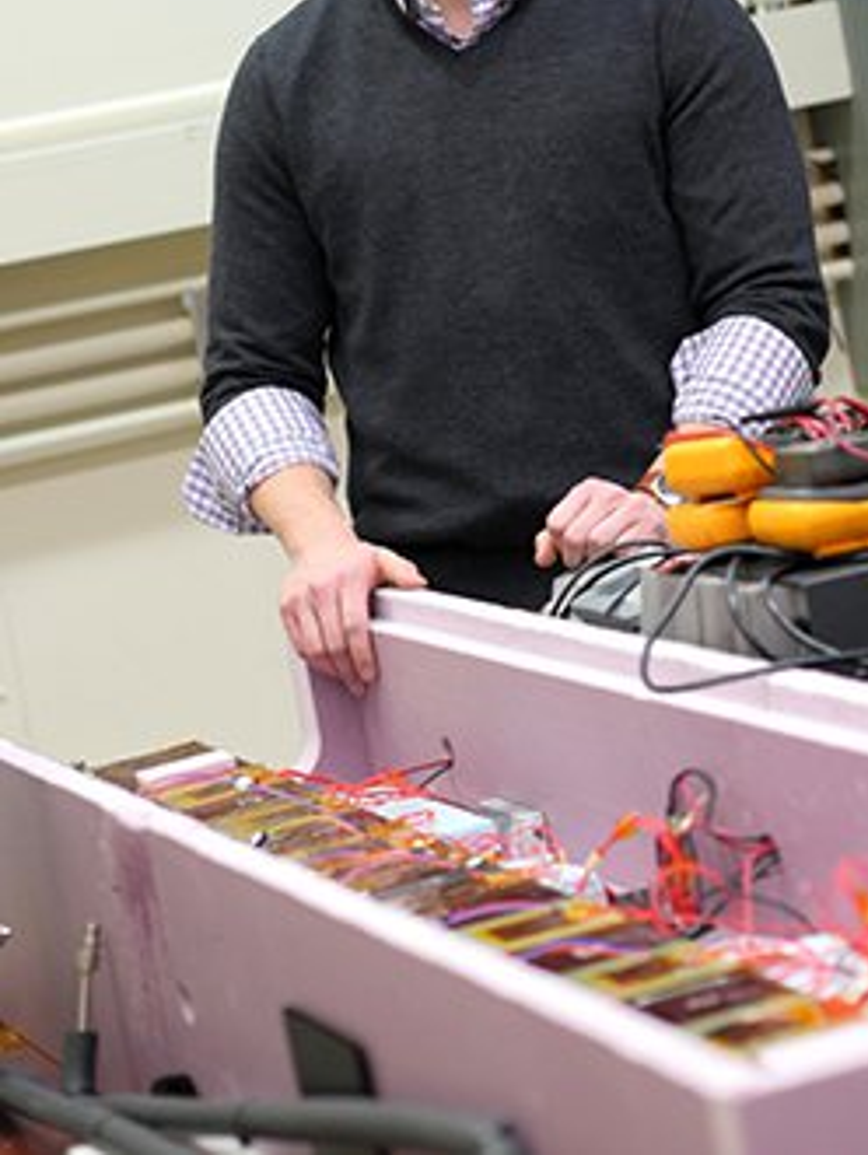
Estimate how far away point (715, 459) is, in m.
1.91
